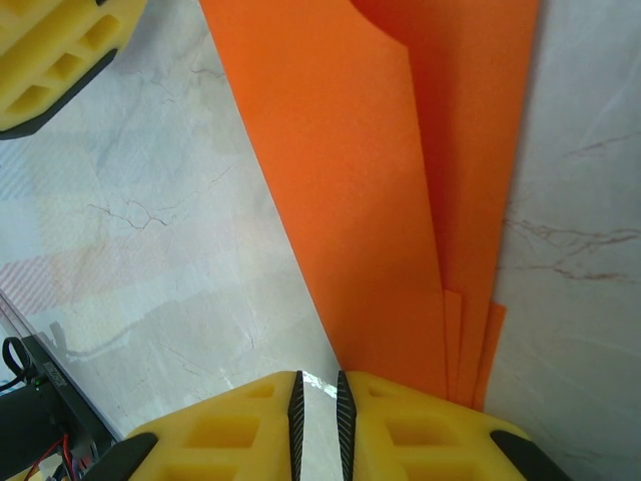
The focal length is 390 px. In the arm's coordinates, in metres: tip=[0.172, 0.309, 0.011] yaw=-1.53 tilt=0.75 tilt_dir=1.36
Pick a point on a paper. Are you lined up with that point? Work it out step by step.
Paper: pixel (401, 200)
Spot straight below the gripper: (337, 379)
Offset right in the picture ≈ 0.016 m
Offset up in the picture ≈ 0.046 m
Picture right, in the arm's axes = (cos(yaw), sin(yaw)) = (cos(-1.53), sin(-1.53)) = (0.041, -0.999)
Picture up, in the arm's axes = (-sin(yaw), cos(yaw)) = (0.999, 0.041)
Move = offset right * picture right + offset up * picture up = 0.016 * (0.041, -0.999) + 0.046 * (0.999, 0.041) = (0.047, -0.014) m
New position = tip + move = (0.172, 0.309) + (0.047, -0.014) = (0.219, 0.295) m
Distance to move = sqrt(0.047^2 + (-0.014)^2) = 0.049 m
Lined up (within 0.02 m)? 0.049 >= 0.02, so no
